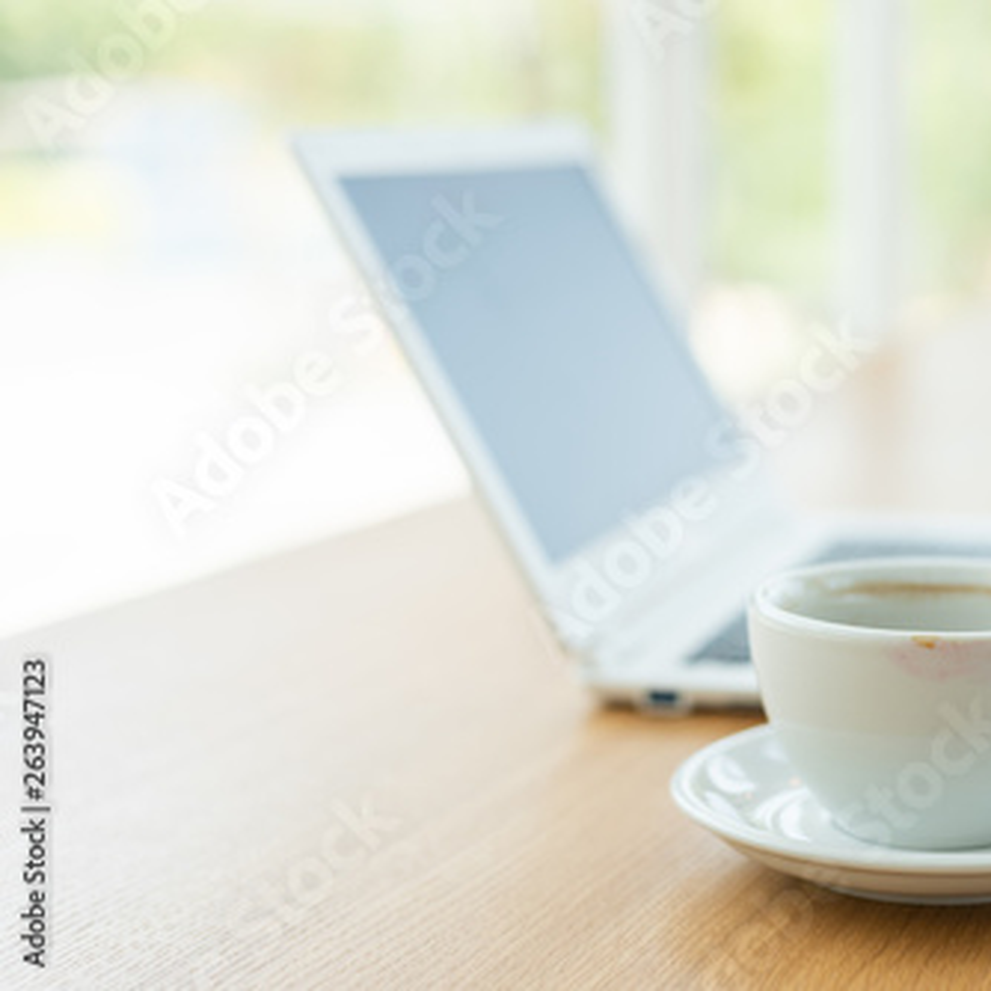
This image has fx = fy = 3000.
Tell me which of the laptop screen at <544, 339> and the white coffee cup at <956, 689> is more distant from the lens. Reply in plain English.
That would be the laptop screen.
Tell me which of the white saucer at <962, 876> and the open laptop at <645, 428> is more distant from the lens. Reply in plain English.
That would be the open laptop.
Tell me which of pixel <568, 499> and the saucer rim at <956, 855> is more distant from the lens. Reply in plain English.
That would be pixel <568, 499>.
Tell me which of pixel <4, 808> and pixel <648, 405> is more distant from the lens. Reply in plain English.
That would be pixel <648, 405>.
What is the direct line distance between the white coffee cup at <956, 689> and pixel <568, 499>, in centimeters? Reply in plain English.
I'd say 30.3cm.
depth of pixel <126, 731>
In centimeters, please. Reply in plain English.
Its depth is about 101.9cm.
